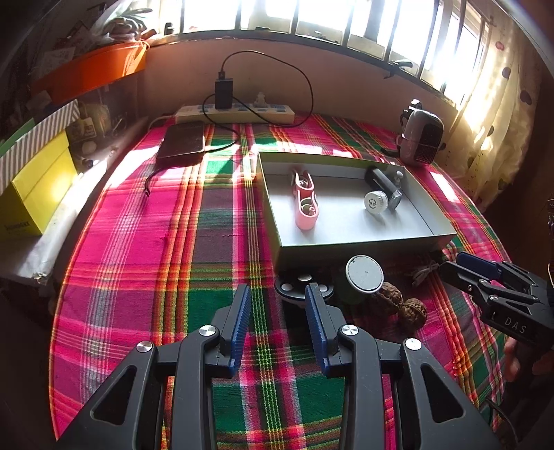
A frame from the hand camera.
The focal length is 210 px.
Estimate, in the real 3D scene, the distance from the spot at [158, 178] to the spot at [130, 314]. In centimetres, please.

18.2 centimetres.

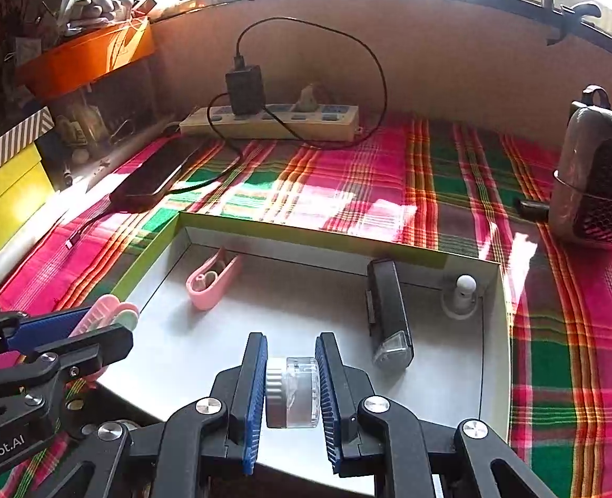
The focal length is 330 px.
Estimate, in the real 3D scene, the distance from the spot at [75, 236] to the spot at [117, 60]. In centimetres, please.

31.0 centimetres.

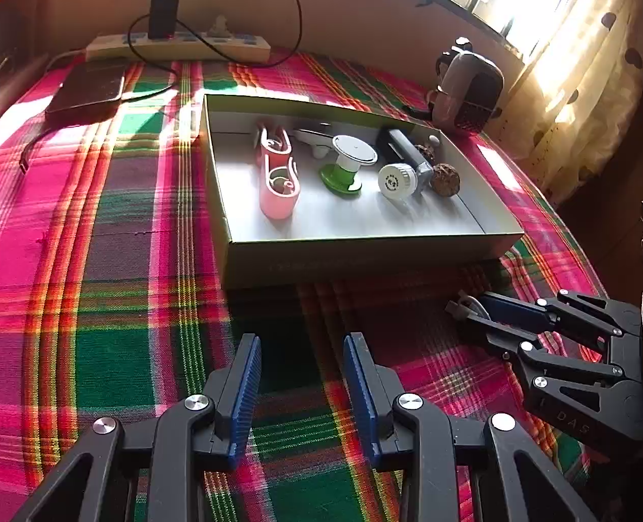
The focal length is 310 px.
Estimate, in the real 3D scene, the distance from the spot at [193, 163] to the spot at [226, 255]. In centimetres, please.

10.9 centimetres.

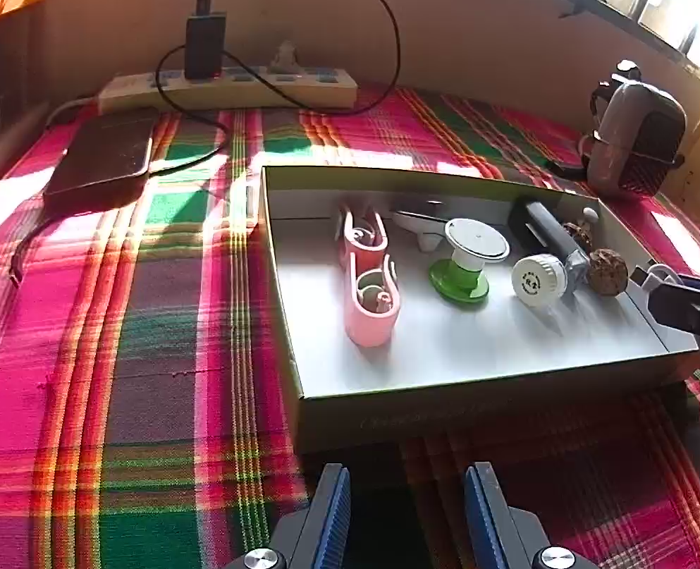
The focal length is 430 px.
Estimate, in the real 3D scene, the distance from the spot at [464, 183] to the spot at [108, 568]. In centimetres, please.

26.3 centimetres.

